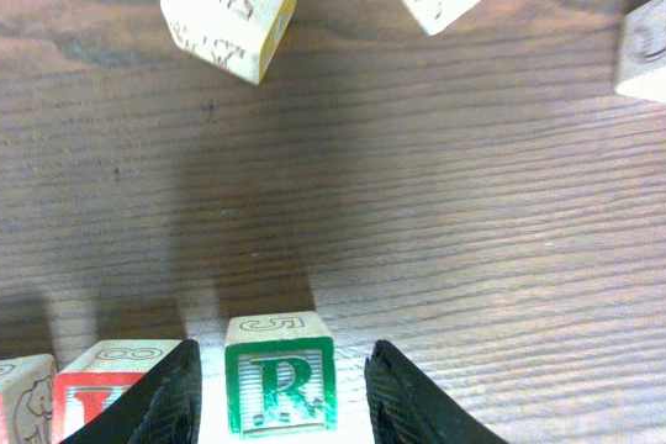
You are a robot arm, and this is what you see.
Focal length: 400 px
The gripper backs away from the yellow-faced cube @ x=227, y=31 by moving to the right.
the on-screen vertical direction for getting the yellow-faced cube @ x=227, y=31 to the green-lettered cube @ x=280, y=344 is down
